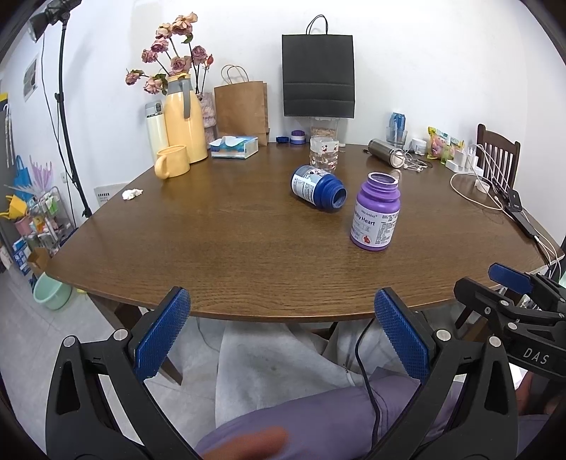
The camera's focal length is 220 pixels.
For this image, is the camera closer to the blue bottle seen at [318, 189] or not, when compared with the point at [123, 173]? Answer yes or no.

yes

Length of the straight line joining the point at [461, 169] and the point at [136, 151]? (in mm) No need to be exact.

1474 millimetres

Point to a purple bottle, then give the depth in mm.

[377, 212], 255 millimetres

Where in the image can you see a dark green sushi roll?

There isn't a dark green sushi roll in this view.

